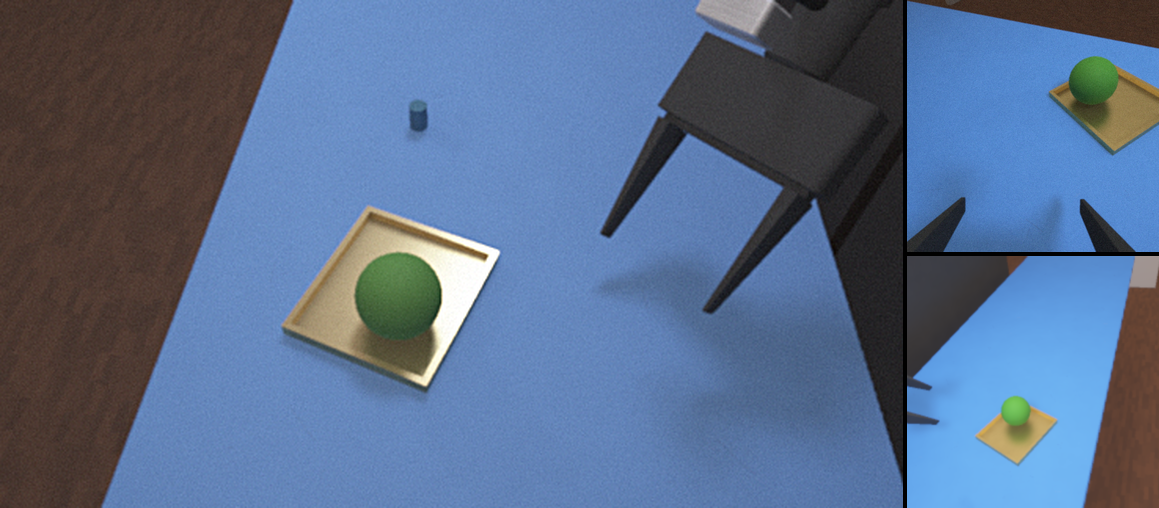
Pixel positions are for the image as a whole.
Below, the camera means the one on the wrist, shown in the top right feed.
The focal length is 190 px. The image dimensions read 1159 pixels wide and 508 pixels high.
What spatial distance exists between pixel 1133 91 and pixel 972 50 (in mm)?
376

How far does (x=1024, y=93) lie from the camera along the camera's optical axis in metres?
0.328

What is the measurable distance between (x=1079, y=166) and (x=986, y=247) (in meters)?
0.136

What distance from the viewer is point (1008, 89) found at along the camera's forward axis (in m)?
0.342

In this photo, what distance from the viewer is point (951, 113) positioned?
0.324 m

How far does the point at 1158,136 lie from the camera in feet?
0.785

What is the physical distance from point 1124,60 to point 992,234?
348mm

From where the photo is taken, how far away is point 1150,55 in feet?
1.121

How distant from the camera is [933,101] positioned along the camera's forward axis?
1.157 feet

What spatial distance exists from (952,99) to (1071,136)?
0.236m

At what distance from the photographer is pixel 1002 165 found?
24.5cm

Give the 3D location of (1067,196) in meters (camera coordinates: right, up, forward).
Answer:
(0.039, -0.079, 0.209)

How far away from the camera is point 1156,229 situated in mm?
180

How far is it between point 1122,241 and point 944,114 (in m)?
0.313

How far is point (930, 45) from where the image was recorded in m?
0.516

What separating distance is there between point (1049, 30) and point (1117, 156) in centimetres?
36.3

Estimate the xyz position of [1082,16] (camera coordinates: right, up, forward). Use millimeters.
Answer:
(484, 1085, 1851)

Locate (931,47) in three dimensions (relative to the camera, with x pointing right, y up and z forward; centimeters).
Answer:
(-28.2, 21.8, 50.6)
